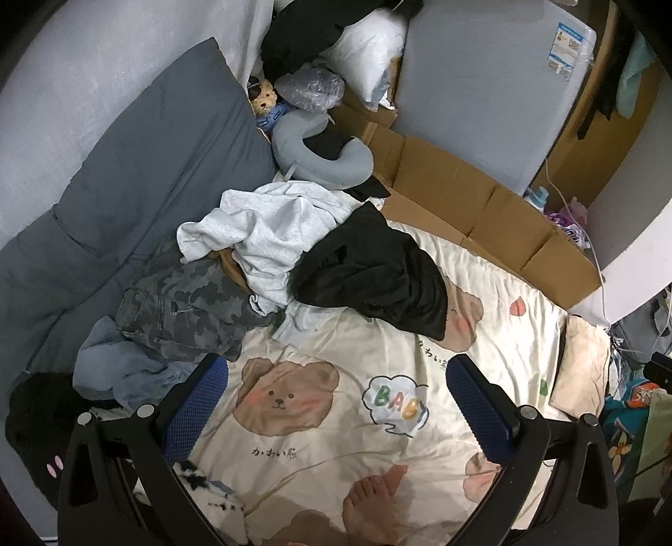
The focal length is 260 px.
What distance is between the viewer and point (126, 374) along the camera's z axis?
0.294m

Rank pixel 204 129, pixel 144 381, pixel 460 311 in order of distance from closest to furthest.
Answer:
pixel 144 381 → pixel 204 129 → pixel 460 311

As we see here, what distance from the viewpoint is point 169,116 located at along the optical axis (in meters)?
0.362

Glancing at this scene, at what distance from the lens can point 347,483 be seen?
1.326 ft

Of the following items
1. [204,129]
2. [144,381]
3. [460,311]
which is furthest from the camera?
[460,311]

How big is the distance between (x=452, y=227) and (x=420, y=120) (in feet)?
1.154

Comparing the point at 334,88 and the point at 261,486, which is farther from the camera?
the point at 334,88

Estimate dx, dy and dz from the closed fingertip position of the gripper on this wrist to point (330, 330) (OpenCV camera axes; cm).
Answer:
(-1.4, 7.4, 43.2)

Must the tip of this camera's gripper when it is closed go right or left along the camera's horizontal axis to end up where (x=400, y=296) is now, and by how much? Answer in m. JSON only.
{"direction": "right", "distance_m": 0.130}

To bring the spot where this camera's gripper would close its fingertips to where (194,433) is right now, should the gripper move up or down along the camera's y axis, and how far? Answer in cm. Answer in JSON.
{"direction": "down", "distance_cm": 2.3}

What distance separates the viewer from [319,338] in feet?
1.817

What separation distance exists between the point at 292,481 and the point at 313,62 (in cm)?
106.3

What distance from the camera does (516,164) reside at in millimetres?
512

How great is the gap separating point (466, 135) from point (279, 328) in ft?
2.225

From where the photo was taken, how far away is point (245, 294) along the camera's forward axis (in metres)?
0.492

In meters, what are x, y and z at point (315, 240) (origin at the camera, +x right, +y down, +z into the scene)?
(-0.040, -0.075, 0.472)

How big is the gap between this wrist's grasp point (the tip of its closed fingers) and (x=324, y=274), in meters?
0.349

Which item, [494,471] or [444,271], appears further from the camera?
[444,271]

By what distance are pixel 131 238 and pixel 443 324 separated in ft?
2.368

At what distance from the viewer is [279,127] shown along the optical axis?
1.944ft

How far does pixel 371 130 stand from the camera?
66.8 cm

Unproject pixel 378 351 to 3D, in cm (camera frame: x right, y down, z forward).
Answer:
(9.1, 15.2, 54.3)

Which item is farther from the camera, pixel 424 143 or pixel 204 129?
pixel 424 143

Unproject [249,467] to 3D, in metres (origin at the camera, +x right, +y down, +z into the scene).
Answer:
(-0.174, 0.372, 0.395)

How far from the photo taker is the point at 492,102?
430 mm

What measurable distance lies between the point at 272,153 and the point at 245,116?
0.135 meters

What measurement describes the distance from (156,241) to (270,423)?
0.451 metres
